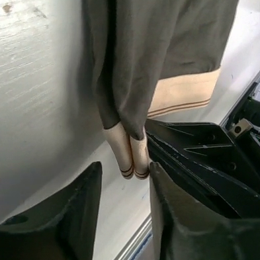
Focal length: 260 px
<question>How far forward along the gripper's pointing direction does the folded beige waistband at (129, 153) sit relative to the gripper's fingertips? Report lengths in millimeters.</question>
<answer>7 mm.</answer>
